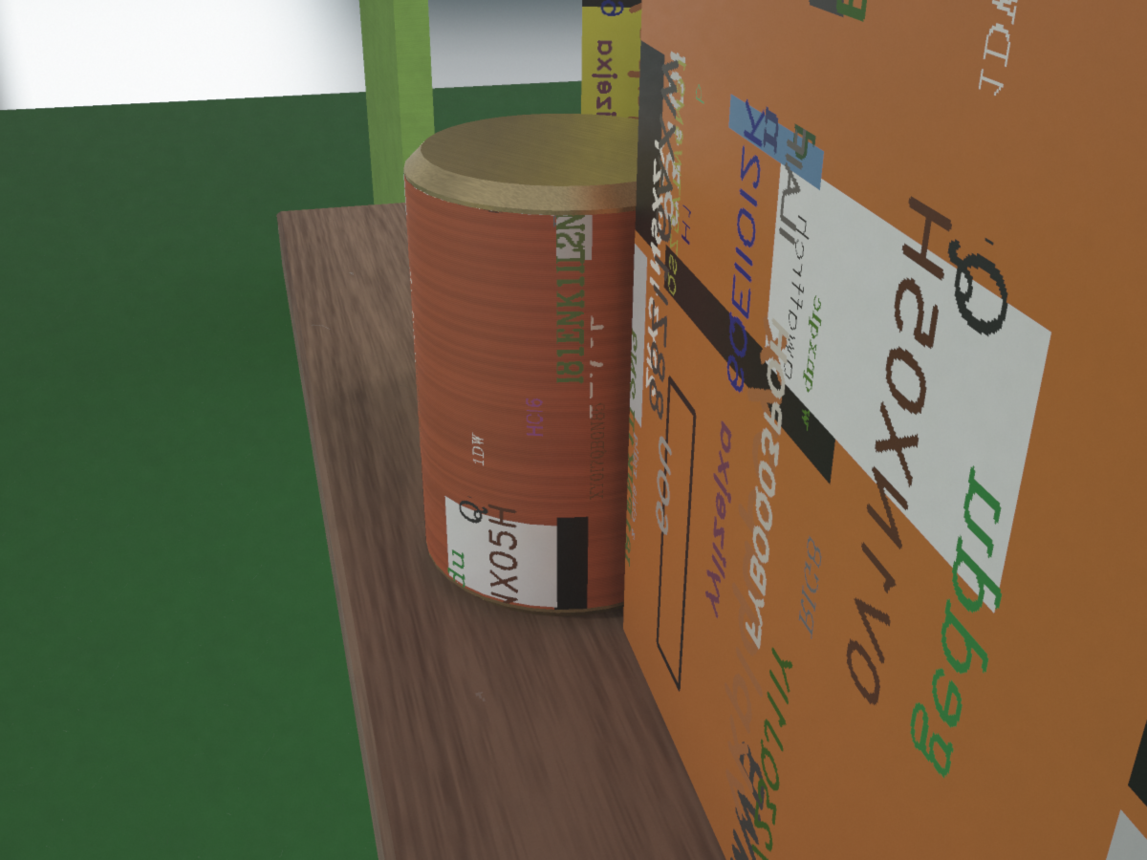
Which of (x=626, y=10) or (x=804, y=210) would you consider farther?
(x=626, y=10)

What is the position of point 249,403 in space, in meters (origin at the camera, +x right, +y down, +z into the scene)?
(-0.585, -0.047, 2.183)

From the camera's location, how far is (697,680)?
0.239 m

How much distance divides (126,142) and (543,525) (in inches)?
154.50

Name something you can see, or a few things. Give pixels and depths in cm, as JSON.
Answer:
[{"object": "can", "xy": [526, 354], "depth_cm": 26.6}]

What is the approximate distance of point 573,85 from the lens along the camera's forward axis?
4.632 m

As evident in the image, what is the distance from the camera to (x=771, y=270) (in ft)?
0.589

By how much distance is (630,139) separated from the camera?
0.287 meters

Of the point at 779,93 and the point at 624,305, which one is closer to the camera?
the point at 779,93

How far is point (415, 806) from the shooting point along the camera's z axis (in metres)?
0.246

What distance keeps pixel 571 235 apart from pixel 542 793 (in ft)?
0.380

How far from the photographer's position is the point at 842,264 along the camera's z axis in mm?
156

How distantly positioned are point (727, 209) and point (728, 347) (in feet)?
0.074

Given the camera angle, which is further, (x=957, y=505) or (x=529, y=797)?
(x=529, y=797)

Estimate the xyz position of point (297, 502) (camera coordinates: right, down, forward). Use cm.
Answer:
(-42.9, 11.2, 187.9)

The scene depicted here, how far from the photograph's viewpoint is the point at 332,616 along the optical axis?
1616 mm

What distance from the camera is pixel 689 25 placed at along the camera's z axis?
20.4 cm

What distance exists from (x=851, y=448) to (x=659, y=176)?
8.9 centimetres
